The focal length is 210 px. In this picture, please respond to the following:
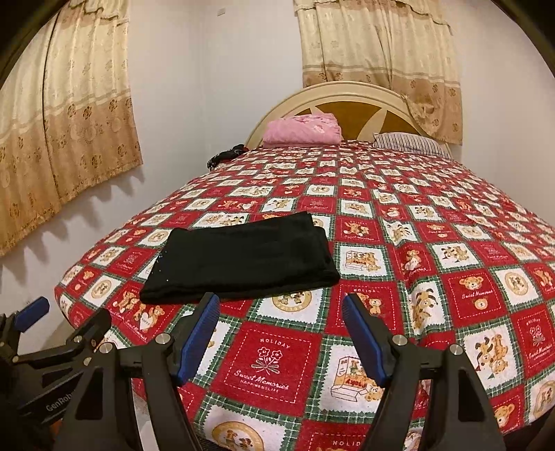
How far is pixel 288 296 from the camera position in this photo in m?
0.27

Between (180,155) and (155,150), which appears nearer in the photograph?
(155,150)

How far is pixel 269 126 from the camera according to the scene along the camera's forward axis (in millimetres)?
1447

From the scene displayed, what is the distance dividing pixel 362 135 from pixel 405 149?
1.511ft

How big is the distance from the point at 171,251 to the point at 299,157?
3.044 feet

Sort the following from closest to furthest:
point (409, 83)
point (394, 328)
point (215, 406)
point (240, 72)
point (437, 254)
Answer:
point (215, 406) → point (394, 328) → point (437, 254) → point (409, 83) → point (240, 72)

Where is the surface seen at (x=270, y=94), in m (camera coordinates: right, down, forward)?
(-0.093, -1.315, 1.628)

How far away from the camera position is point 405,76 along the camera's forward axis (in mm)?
1185

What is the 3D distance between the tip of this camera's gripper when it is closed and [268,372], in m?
0.11

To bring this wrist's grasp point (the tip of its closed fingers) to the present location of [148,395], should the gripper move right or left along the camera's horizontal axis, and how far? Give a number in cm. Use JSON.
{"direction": "left", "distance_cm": 4.3}

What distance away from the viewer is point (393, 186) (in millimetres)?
609

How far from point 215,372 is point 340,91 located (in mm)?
1923

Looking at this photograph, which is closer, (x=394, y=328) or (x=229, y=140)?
(x=394, y=328)

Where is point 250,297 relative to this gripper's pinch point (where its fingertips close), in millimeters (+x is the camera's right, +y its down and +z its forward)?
(-40, 40, 141)

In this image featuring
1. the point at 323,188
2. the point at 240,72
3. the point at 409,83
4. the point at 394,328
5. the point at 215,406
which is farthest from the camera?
the point at 240,72

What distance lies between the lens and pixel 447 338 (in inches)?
6.36

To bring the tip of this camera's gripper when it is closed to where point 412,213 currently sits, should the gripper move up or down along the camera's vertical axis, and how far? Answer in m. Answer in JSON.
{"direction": "up", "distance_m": 0.096}

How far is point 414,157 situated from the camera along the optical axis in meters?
1.04

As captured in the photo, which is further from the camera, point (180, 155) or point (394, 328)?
point (180, 155)

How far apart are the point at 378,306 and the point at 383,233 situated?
17.9 centimetres

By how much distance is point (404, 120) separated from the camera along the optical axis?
1364 millimetres

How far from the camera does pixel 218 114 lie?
1.83 m

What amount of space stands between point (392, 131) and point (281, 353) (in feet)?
6.13

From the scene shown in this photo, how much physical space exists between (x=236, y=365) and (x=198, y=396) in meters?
0.05

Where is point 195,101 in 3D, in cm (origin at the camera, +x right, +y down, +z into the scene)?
(-86.3, -139.6, 172.0)

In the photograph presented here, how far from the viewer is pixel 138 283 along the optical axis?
31.2cm

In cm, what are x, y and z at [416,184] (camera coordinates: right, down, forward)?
(46.7, -18.5, 61.0)
